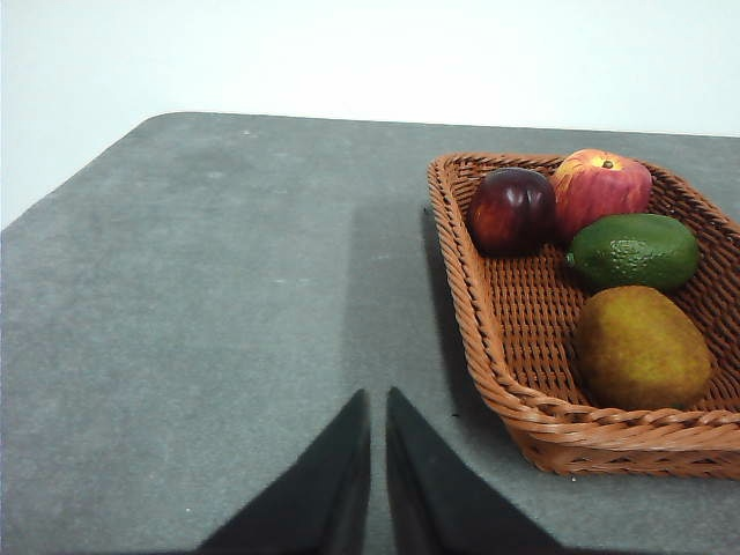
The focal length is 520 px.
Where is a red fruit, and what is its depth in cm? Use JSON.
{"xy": [512, 205], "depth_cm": 36.5}
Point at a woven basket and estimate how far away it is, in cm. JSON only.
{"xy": [517, 305], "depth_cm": 34.4}
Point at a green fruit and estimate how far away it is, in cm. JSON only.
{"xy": [626, 249], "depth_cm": 32.8}
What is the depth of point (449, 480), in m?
0.08
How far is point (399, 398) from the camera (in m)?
0.12
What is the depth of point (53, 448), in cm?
24.7
